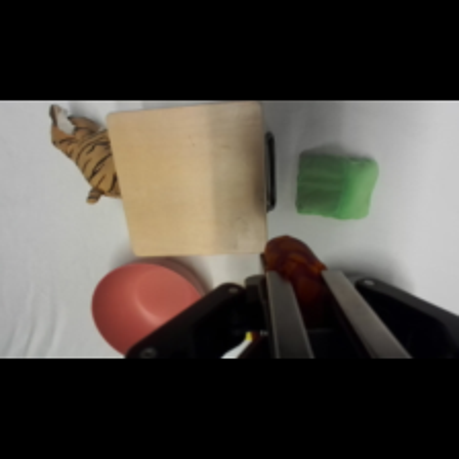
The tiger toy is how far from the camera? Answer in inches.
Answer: Approx. 11.6 in
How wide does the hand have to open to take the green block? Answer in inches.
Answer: Approx. 3.5 in
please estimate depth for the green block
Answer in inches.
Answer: Approx. 11.9 in
